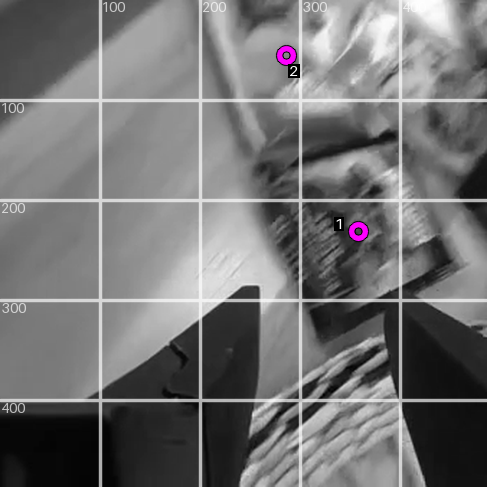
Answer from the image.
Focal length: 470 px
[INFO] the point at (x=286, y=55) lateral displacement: 1.2 centimeters to the left.
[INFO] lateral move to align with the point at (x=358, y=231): 1.4 centimeters to the right.
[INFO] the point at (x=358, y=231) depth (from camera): 17.1 centimeters.
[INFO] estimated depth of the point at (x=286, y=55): 17.7 centimeters.
